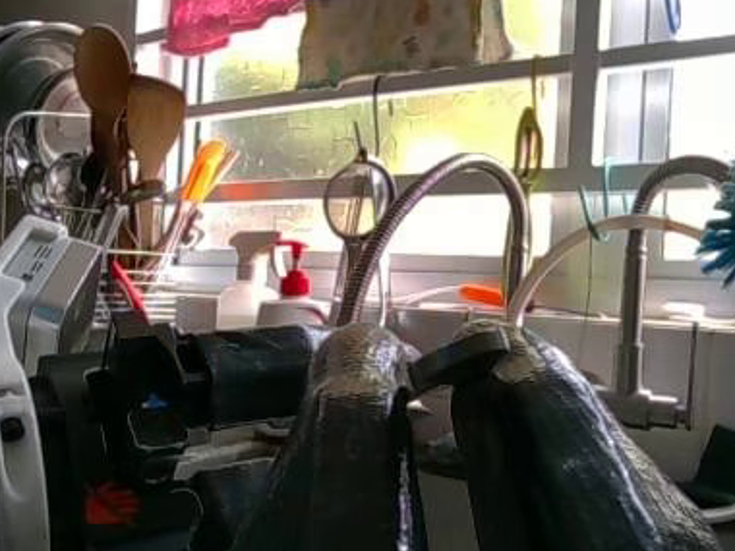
Query: how far away is the point at (540, 443) from the camera in this shot
Answer in millimeters.
Result: 70
Query: What's the range from the camera to the point at (72, 182), in millimeters?
Result: 791
Query: distance camera the point at (62, 306)
Answer in millimeters.
Result: 222
Query: How far is the point at (310, 277) from where the picture was taken, in millimeters?
Result: 792
Query: How far does the camera sit from the point at (405, 82), in millimeters?
Result: 785
